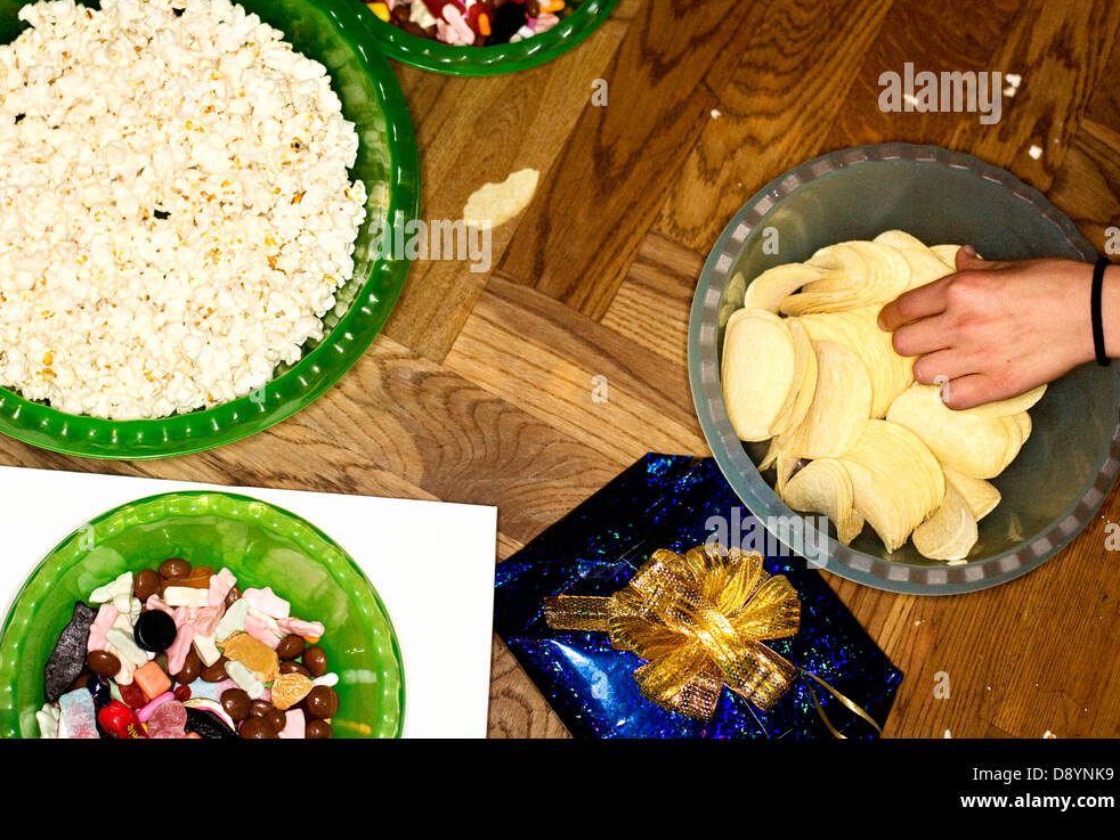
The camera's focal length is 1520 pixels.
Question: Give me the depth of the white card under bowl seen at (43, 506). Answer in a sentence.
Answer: Its depth is about 77.2cm.

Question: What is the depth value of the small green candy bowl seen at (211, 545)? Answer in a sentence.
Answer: I'd estimate 76.3cm.

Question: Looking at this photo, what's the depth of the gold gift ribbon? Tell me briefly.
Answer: About 76.9cm.

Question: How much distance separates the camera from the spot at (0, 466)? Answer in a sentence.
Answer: The depth is 77.2cm.

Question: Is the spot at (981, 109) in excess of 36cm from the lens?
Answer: yes

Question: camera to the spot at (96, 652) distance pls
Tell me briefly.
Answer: About 73.7cm from the camera.

